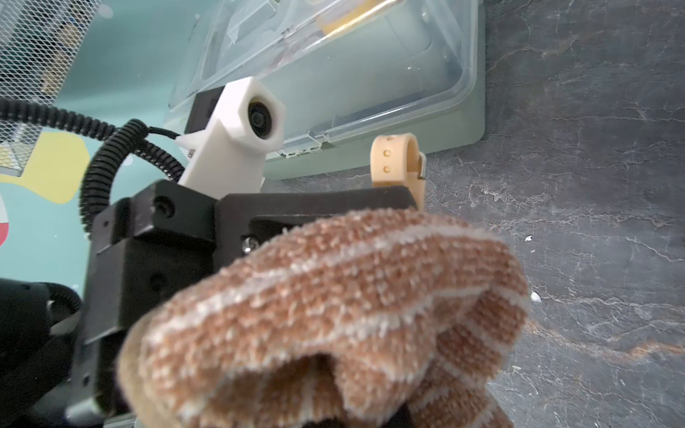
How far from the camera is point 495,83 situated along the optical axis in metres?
0.338

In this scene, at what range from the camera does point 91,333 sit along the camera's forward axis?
0.284 ft

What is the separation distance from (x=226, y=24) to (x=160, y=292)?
0.366 metres

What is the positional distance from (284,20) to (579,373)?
38.8 cm

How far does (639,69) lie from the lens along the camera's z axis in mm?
251

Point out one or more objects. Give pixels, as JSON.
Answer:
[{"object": "brown striped cloth", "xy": [331, 304]}]

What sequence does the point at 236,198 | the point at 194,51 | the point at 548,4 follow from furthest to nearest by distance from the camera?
the point at 194,51, the point at 548,4, the point at 236,198

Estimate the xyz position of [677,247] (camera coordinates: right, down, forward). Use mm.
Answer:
(269, 25, 210)

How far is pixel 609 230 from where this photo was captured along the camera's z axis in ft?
0.781

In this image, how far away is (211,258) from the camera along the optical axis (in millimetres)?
112

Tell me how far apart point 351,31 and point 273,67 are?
87 millimetres

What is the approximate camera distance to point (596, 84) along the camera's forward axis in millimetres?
270

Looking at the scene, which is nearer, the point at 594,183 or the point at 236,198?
the point at 236,198

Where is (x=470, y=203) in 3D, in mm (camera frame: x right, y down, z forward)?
(152, -12, 321)

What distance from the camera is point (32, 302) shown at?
0.400ft

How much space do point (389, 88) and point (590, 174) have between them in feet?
0.685

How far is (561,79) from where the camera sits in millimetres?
292

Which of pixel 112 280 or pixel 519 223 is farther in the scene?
pixel 519 223
